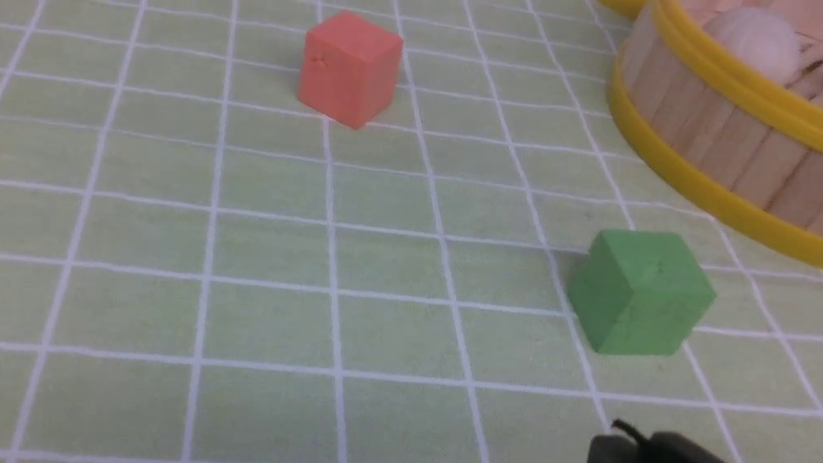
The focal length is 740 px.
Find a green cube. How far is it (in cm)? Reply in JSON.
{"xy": [642, 294], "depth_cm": 27.2}
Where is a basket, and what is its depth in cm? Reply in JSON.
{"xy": [766, 161], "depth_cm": 34.2}
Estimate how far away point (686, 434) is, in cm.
27.6
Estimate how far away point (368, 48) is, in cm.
34.9
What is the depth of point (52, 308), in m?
0.253
